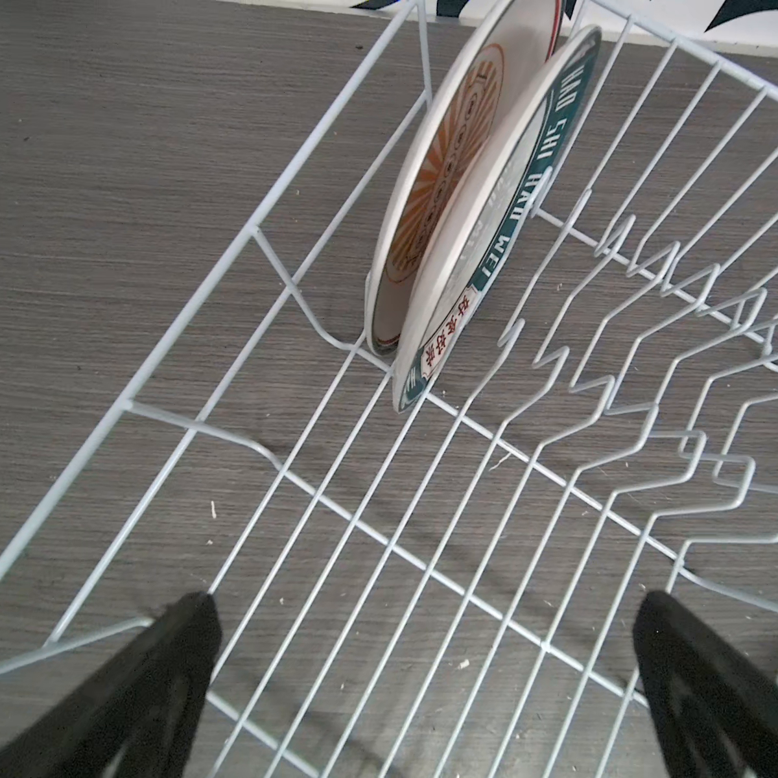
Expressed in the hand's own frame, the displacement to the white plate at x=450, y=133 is 12 mm right, 90 mm up and 111 mm forward.
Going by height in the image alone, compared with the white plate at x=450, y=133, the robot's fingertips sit lower.
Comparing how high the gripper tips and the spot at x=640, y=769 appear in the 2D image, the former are higher.
